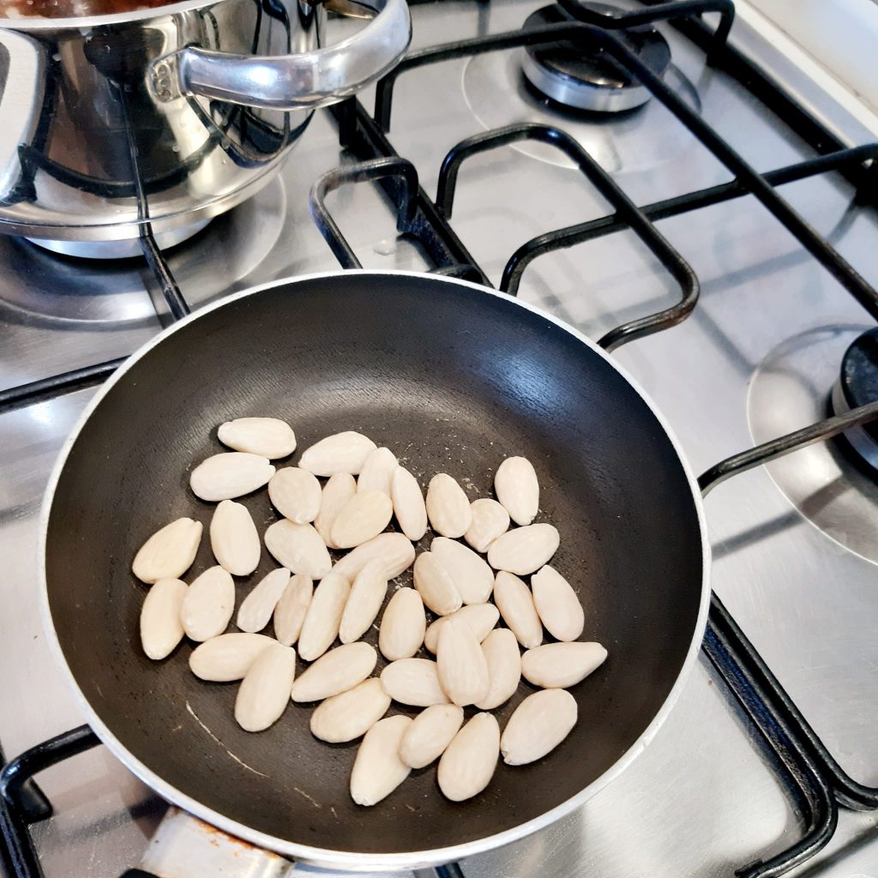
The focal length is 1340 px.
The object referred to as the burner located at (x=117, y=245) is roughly six centimetres long.
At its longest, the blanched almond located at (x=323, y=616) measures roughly three centimetres.
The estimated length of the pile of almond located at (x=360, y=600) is thirteen centimetres.
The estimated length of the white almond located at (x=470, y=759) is three centimetres.
